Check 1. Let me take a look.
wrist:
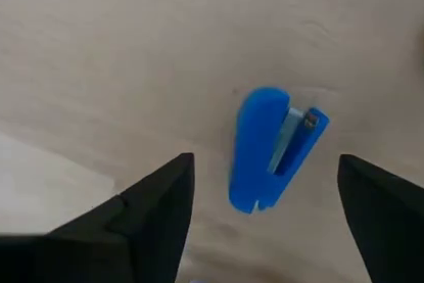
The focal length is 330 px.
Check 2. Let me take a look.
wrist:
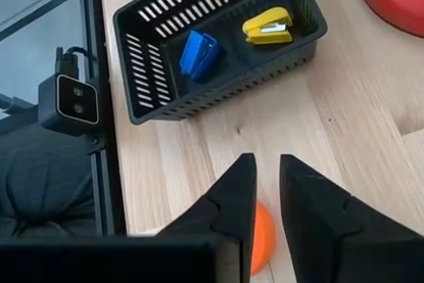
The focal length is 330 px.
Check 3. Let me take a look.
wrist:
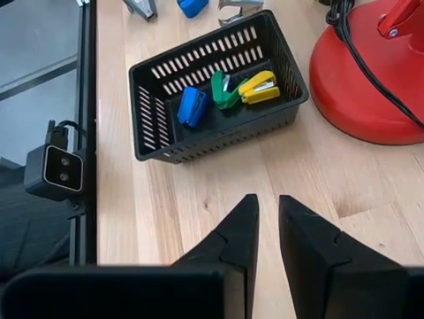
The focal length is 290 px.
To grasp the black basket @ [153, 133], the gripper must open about 10 cm.
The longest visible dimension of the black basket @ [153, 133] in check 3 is 15 cm.
